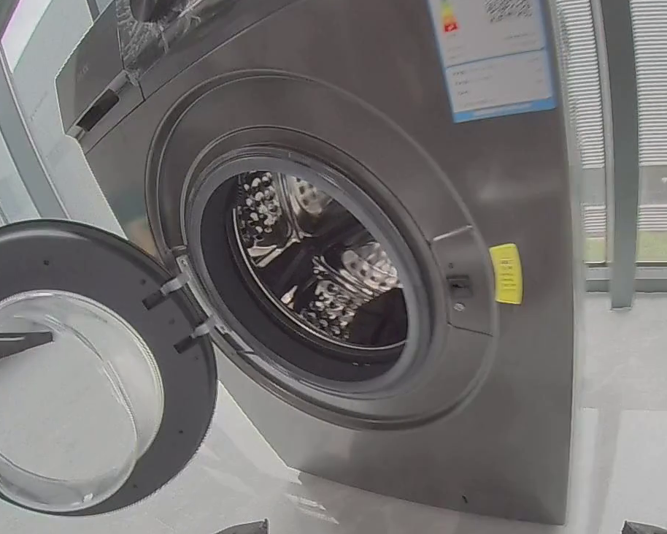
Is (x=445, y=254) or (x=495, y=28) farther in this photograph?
(x=445, y=254)

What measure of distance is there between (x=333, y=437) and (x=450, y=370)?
290mm

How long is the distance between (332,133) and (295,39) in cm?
7.7

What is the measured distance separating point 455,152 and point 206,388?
1.585ft

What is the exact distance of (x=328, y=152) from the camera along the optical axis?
1.050 feet

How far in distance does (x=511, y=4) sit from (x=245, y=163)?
0.259 m

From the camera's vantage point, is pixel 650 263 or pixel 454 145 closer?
pixel 454 145

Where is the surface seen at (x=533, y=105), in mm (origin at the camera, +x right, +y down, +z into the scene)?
(117, -105, 209)

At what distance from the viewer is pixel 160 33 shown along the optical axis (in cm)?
32.4

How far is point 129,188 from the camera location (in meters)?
0.496

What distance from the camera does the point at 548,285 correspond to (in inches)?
10.26

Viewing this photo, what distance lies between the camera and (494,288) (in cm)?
29.0

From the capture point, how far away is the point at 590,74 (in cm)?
69.4

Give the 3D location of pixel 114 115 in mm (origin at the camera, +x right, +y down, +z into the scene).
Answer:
(-262, -182, 429)

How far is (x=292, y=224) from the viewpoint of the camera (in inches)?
31.26

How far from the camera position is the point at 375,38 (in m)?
0.242

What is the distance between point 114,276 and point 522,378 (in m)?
0.500

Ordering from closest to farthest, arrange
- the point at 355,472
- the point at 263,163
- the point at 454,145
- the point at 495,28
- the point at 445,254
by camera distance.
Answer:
the point at 495,28 → the point at 454,145 → the point at 445,254 → the point at 263,163 → the point at 355,472

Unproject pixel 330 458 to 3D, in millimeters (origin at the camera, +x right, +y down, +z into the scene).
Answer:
(-18, 335, 626)

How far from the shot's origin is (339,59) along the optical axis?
0.264m

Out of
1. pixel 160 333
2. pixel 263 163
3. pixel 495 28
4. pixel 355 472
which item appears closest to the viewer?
pixel 495 28

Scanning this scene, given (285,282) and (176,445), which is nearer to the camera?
(176,445)

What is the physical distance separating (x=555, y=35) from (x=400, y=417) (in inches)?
17.31
